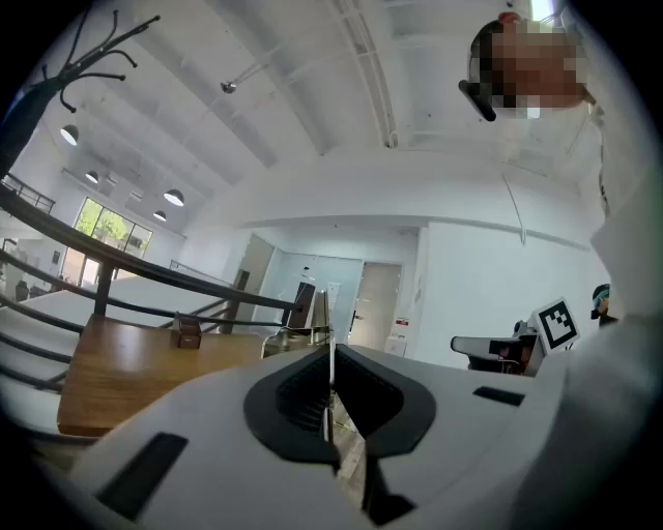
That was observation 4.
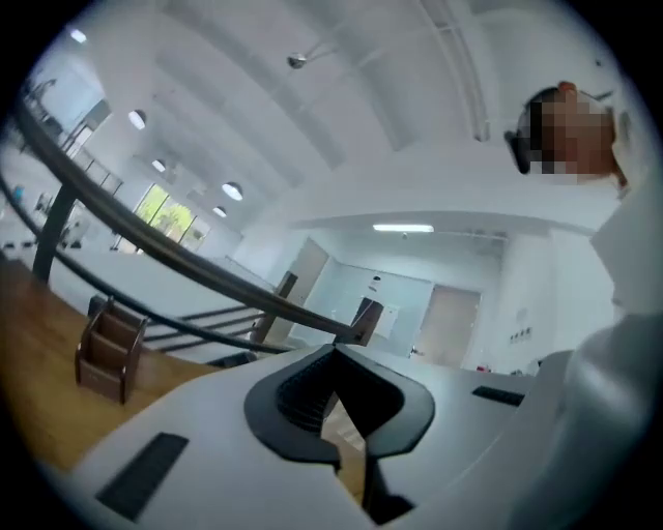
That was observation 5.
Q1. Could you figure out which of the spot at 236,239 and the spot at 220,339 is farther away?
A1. spot at 236,239

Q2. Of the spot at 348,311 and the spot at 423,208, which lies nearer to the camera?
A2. spot at 423,208

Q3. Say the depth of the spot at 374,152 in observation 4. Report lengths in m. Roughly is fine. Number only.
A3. 2.0

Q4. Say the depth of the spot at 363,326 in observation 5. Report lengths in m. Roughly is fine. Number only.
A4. 1.1

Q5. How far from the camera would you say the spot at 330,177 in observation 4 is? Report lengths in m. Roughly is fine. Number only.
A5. 2.1

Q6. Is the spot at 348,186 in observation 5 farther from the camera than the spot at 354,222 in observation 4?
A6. yep

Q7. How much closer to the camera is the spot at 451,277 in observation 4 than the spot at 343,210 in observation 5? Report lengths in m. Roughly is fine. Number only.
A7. 0.8

